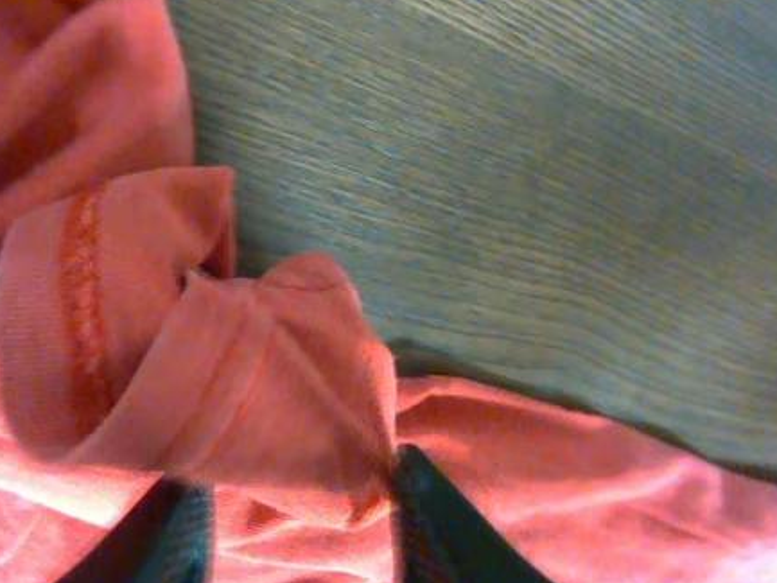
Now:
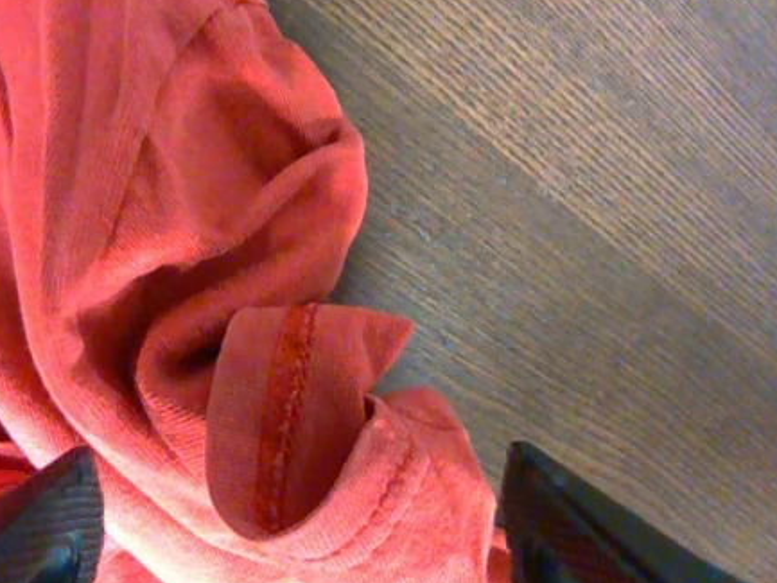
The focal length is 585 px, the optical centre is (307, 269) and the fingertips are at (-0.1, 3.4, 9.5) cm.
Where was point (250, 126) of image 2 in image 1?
out of view
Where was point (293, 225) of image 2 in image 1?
[93, 100]
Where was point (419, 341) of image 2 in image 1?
[309, 206]
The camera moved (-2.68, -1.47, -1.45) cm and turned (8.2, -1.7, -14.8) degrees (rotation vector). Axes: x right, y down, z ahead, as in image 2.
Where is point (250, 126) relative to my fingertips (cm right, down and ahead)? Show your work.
Same point in image 1: out of view, so can't triangulate
Estimated depth ≈ 12.3 cm
Right of the camera = (x - centre x) × depth / focal length = (250 - 307) × 12.3 / 585 = -1.2 cm
Down from the camera = (y - centre y) × depth / focal length = (126 - 269) × 12.3 / 585 = -3.0 cm
Offset = (right, down, depth) - fingertips = (-1.2, -3.0, 12.3) - (-0.1, 3.4, 9.5) = (-1.1, -6.4, 2.8) cm
Between the fingers? no
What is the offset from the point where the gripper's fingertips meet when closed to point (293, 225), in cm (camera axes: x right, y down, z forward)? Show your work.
Same point in image 1: (93, 100)
Lens distortion: small
Corrected for the turn = (93, 100) rotated by (-8.2, 1.7, 14.8) degrees = (157, 144)
Shift in x = 157 - 293 = -136 px
Pixels from centre = 157 - 307 = -150 px
Depth = (focal length × move right - pixels from centre × move ahead) / shift = (585 × (-2.68) - (-150) × (-1.45)) / (-136) = (-1567.8 - 217.5) / (-136) = -1785.3 / (-136) = 13.1 cm
Right of the camera = (x - centre x) × depth / focal length = (293 - 307) × 13.1 / 585 = -0.3 cm
Down from the camera = (y - centre y) × depth / focal length = (225 - 269) × 13.1 / 585 = -1.0 cm
Offset = (right, down, depth) - fingertips = (-0.3, -1.0, 13.1) - (-0.1, 3.4, 9.5) = (-0.2, -4.4, 3.6) cm
Between the fingers? no
